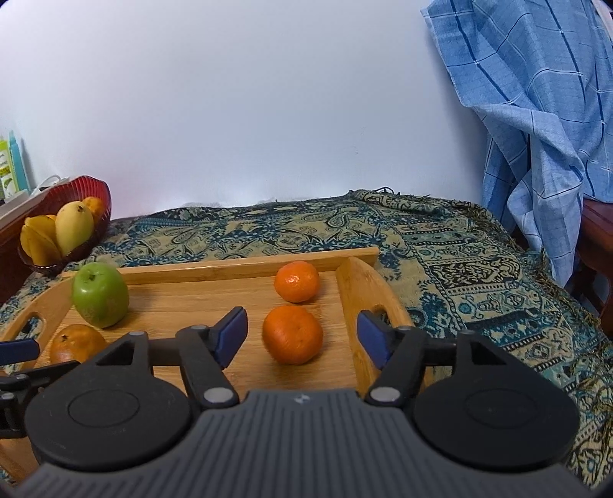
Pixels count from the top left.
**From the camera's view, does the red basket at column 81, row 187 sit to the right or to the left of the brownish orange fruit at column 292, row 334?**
left

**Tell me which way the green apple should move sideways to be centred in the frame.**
right

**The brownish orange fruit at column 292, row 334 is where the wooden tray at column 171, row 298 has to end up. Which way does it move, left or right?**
right

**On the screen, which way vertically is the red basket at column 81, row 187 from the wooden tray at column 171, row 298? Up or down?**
up

